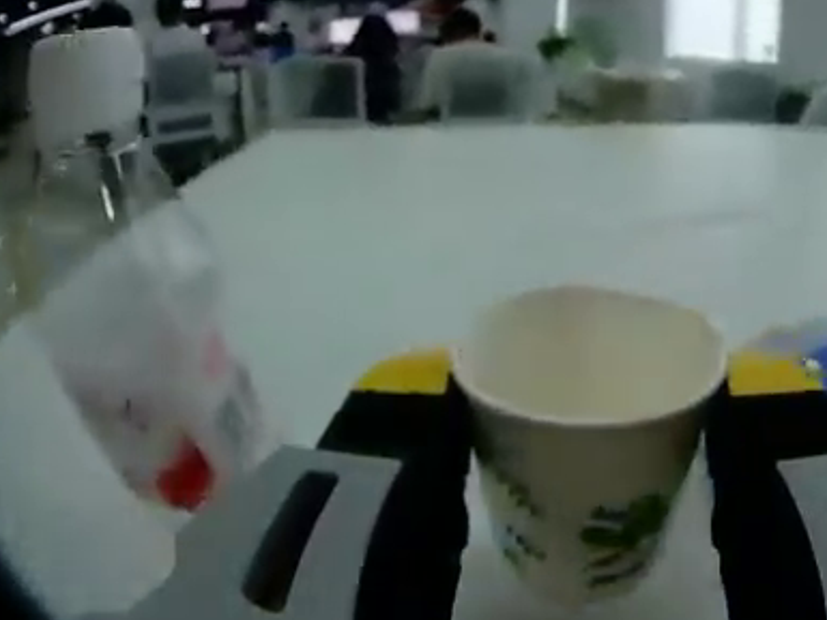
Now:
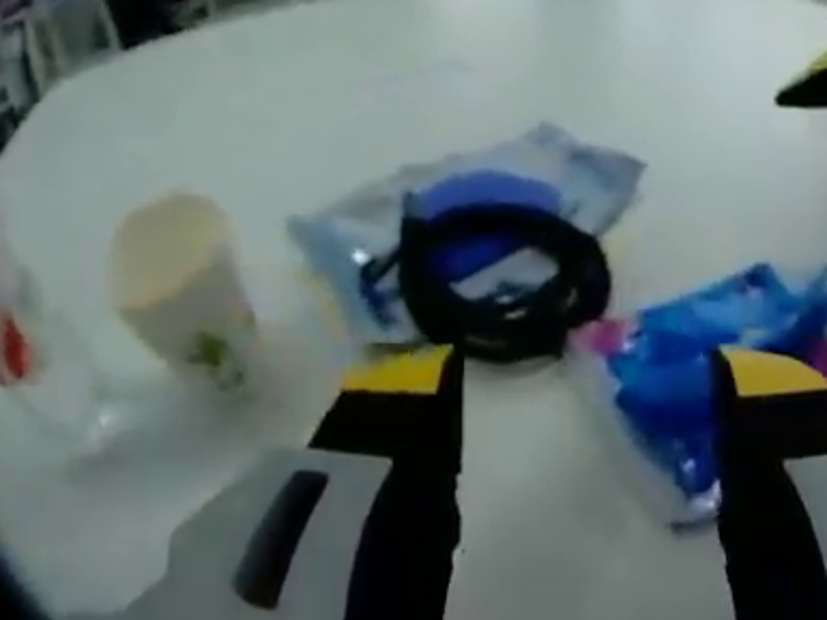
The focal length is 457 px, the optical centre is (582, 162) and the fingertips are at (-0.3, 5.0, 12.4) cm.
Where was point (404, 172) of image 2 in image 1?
[772, 335]
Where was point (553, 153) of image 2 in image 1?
out of view
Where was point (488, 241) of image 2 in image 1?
out of view
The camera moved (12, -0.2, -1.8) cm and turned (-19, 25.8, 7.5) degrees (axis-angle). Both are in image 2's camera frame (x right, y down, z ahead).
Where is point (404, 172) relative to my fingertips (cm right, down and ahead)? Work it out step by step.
In image 1: (772, 335)
Lens distortion: too large to triangulate
Depth by eye ≈ 29.7 cm
Right of the camera ≈ -12.2 cm
Down from the camera ≈ 0.7 cm
Offset = (right, down, depth) − fingertips = (-12.2, 0.7, 29.7) − (-0.3, 5.0, 12.4) = (-11.9, -4.3, 17.3) cm
Between the fingers? no
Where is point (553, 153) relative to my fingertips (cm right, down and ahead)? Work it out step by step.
In image 1: out of view, so can't triangulate
Depth by eye ≈ 33.9 cm
Right of the camera = (x − centre x) × depth ÷ focal length = (553 − 582) × 33.9 ÷ 457 = -2.2 cm
Down from the camera = (y − centre y) × depth ÷ focal length = (153 − 162) × 33.9 ÷ 457 = -0.7 cm
Offset = (right, down, depth) − fingertips = (-2.2, -0.7, 33.9) − (-0.3, 5.0, 12.4) = (-1.9, -5.7, 21.5) cm
Between the fingers? no
